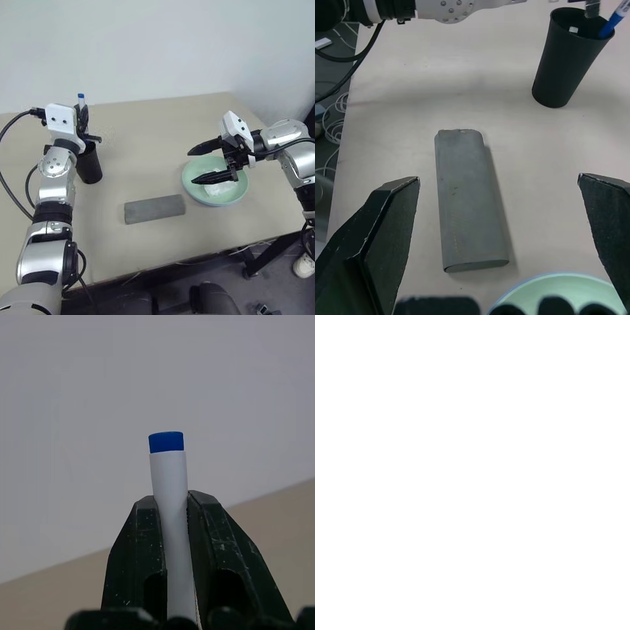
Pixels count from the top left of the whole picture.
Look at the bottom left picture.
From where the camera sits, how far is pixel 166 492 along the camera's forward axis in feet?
0.299

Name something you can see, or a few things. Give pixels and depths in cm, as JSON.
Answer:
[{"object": "blue-capped marker", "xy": [167, 466], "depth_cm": 9.1}]

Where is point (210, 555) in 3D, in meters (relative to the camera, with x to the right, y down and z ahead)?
(0.013, 0.020, 0.064)

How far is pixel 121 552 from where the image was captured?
6.6 cm

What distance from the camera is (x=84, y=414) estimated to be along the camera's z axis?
0.483m

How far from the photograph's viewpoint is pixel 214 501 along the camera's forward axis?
8.3cm

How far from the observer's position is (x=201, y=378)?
21.55 inches

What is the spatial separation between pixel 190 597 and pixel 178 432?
5.9cm

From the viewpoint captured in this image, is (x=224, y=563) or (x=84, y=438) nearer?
(x=224, y=563)

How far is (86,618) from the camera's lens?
0.050 metres

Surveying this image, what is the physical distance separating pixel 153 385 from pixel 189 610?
1.571ft

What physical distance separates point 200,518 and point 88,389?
18.06 inches

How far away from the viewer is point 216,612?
0.189 feet

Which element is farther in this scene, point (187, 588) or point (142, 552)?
point (187, 588)

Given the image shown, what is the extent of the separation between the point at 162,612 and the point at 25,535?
50.8 centimetres

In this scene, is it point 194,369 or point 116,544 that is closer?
point 116,544

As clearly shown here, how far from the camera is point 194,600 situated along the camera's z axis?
3.66 inches

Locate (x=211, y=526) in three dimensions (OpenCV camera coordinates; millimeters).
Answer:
(15, 15, 71)
